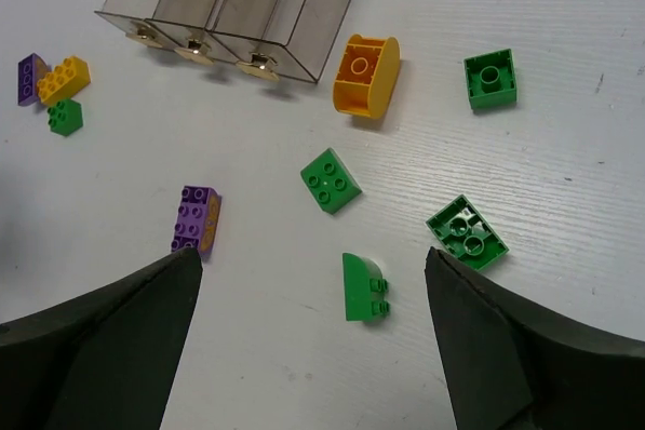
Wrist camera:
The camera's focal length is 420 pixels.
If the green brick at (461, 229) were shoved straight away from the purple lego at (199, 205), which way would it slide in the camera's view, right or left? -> right
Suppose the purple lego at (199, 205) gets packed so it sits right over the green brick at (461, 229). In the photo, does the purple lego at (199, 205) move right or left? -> right
